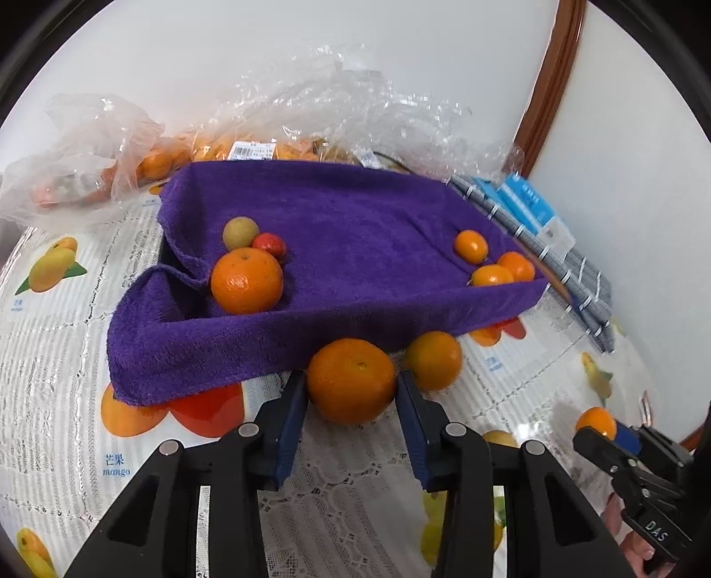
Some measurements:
Q1. how far away is the small red fruit at (269, 243) from the larger orange at (351, 380)
(Unit: m) No need to be exact. Format: JSON
A1. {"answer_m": 0.11}

Q2. how far away is the purple towel-lined tray at (356, 222) from the tan round fruit at (240, 232)
(Unit: m) No need to be exact. Format: JSON
A2. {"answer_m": 0.12}

Q3. how far away is the spot at (346, 102) from the spot at (418, 414)
(Unit: m) No need to be exact. Format: JSON
A3. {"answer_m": 0.43}

Q4. how far away is the spot at (312, 84) from the spot at (336, 355)
(Unit: m) No need to be exact. Format: JSON
A4. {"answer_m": 0.41}

Q5. how far away is the spot at (229, 260) from the spot at (320, 425)
(Unit: m) No need to be exact. Format: JSON
A5. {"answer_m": 0.10}

Q6. What's the distance to the tan round fruit at (240, 232) from the camera position? (Unit: m) No need to be exact. Format: JSON
A6. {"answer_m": 0.17}

